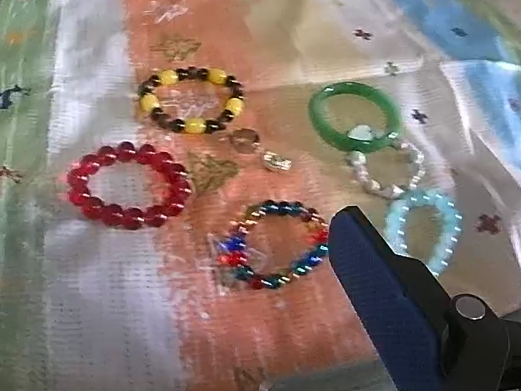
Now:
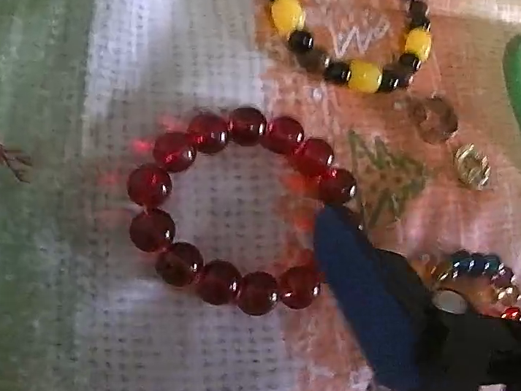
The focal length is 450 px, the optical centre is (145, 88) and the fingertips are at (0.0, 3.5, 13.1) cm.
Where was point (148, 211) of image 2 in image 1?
[77, 188]
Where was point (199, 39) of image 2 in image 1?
[104, 120]
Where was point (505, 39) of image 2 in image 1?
[310, 92]
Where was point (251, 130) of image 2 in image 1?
[129, 153]
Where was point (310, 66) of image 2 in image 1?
[162, 124]
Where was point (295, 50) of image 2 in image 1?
[154, 119]
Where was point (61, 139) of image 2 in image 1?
[37, 164]
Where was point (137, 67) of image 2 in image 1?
[72, 134]
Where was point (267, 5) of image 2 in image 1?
[140, 101]
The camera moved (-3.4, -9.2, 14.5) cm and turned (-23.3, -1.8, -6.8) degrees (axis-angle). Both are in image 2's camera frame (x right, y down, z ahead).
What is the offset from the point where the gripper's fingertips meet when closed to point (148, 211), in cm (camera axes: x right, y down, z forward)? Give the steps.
Same point in image 1: (77, 188)
Lens distortion: small
Without the rotation = (77, 188) rotated by (23.3, 1.8, 6.8) degrees = (91, -5)
Parallax in y = -5 - 211 = -216 px
Pixels from centre = -5 - 88 = -93 px
Depth = (focal length × move down - pixels from centre × move ahead) / parallax = (450 × (-9.2) - (-93) × 14.5) / (-216) = (-4140 - (-1348.5)) / (-216) = -2791.5 / (-216) = 12.9 cm
Right of the camera = (x - centre x) × depth / focal length = (148 - 145) × 12.9 / 450 = 0.1 cm
Down from the camera = (y - centre y) × depth / focal length = (211 - 88) × 12.9 / 450 = 3.5 cm
Offset = (right, down, depth) - fingertips = (0.1, 3.5, 12.9) - (0.0, 3.5, 13.1) = (0.1, 0.0, -0.2) cm
Would closing now pinch that exact spot? yes
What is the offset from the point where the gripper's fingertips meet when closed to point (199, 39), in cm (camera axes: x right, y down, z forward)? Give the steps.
Same point in image 1: (104, 120)
Lens distortion: small
Without the rotation = (104, 120) rotated by (23.3, 1.8, 6.8) degrees = (124, -73)
Parallax in y = -73 - 39 = -112 px
Pixels from centre = -73 - 88 = -161 px
Depth = (focal length × move down - pixels from centre × move ahead) / parallax = (450 × (-9.2) - (-161) × 14.5) / (-112) = (-4140 - (-2334.5)) / (-112) = -1805.5 / (-112) = 16.1 cm
Right of the camera = (x - centre x) × depth / focal length = (199 - 145) × 16.1 / 450 = 1.9 cm
Down from the camera = (y - centre y) × depth / focal length = (39 - 88) × 16.1 / 450 = -1.8 cm
Offset = (right, down, depth) - fingertips = (1.9, -1.8, 16.1) - (0.0, 3.5, 13.1) = (1.9, -5.3, 3.0) cm
Would closing now pinch that exact spot? no
